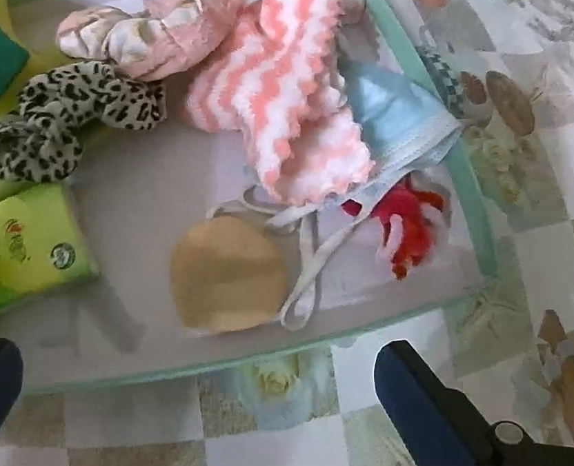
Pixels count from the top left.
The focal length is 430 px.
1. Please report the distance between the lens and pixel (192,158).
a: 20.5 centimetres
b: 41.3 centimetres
a
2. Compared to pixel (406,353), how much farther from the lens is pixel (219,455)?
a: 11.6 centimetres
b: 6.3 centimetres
b
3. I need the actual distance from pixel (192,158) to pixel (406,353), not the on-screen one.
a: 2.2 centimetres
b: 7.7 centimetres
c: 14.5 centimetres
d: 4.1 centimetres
c
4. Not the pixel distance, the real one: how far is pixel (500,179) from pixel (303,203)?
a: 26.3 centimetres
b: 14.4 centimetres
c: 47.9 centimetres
b
